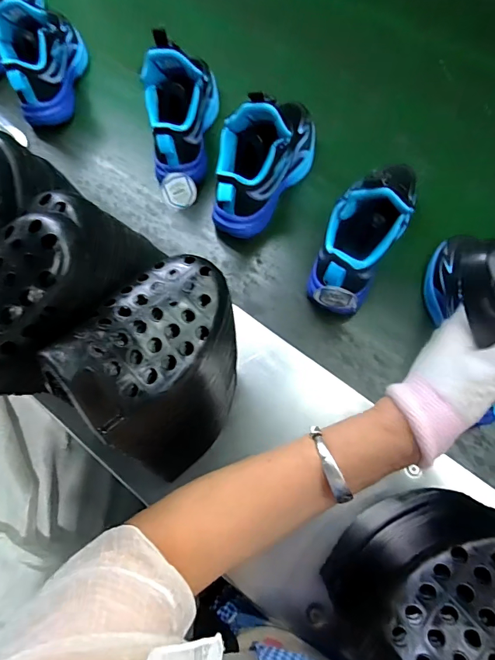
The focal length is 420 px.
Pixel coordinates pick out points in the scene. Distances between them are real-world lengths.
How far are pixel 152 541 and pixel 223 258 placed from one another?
386 millimetres

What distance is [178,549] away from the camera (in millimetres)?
272

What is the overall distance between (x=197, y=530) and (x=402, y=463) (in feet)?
0.473

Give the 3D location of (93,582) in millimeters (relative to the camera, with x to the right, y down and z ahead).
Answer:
(-90, 146, 242)

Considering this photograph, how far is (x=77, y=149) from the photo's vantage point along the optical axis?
2.295ft

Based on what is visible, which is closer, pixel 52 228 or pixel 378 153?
pixel 52 228

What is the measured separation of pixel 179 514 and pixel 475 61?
2.677ft

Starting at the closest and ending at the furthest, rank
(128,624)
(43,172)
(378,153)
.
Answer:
1. (128,624)
2. (43,172)
3. (378,153)

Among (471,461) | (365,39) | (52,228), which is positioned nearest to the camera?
(52,228)

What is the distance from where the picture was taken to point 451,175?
0.625m

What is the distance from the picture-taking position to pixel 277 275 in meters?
0.563

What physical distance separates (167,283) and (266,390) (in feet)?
0.726

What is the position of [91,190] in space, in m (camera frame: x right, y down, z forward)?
(-0.235, -0.209, 0.627)

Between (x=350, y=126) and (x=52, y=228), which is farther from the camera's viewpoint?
(x=350, y=126)

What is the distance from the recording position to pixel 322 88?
0.702 meters

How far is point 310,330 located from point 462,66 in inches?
20.93

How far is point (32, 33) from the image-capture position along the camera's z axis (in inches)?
24.39

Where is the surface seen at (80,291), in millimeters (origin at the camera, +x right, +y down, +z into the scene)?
(-109, -25, 273)

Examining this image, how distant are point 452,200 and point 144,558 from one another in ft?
1.947

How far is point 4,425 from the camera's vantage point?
0.506 meters

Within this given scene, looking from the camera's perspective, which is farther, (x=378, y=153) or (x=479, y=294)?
(x=378, y=153)

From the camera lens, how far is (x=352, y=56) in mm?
719

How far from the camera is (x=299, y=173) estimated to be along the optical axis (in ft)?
1.985
